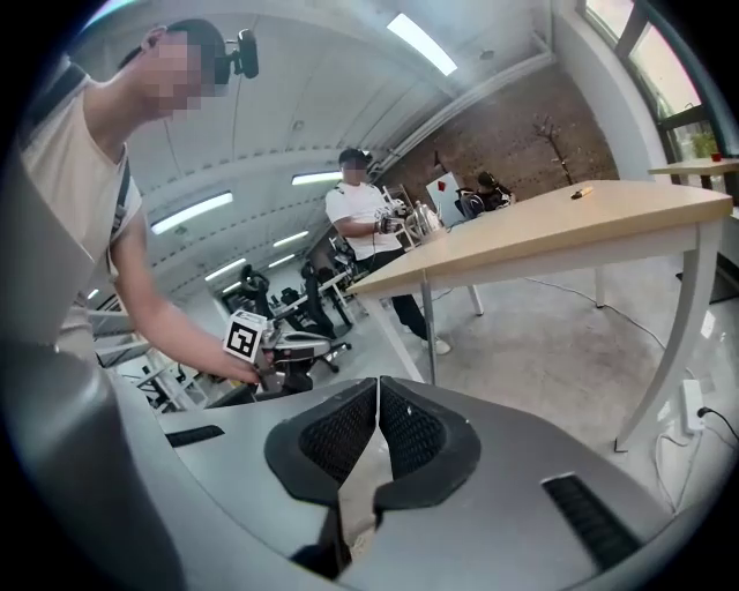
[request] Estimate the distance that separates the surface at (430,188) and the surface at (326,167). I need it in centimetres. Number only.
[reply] 197.3
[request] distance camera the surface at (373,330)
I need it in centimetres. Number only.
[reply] 210.6
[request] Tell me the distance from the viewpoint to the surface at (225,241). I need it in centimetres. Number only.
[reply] 321.5
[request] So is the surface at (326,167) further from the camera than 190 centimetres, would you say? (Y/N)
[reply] Y
